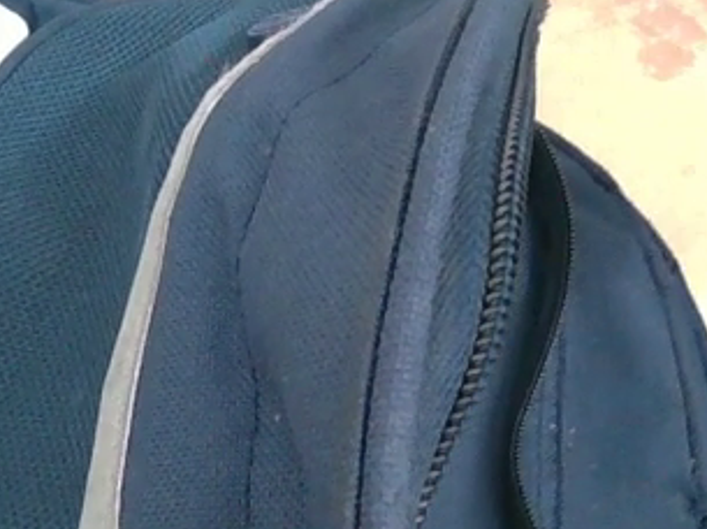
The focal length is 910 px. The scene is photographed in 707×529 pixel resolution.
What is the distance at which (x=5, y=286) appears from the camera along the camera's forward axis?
202 millimetres

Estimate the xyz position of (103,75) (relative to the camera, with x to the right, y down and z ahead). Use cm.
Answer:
(-6.3, -4.7, 23.5)

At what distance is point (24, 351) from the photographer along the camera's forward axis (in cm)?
19.6

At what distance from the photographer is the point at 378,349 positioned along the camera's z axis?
0.307 ft

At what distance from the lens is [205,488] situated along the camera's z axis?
0.152 m

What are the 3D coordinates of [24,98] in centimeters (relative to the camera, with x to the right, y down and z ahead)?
(-8.1, -4.0, 22.8)

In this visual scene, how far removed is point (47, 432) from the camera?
188 millimetres

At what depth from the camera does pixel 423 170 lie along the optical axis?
103 millimetres

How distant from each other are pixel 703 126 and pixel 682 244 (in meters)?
0.078

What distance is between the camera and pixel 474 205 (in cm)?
10.7

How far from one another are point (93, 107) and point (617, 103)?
0.899 ft

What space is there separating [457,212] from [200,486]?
0.246 feet

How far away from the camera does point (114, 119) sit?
22.6 cm

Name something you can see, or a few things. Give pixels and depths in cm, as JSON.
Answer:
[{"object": "open zipper", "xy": [499, 256], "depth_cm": 10.8}]
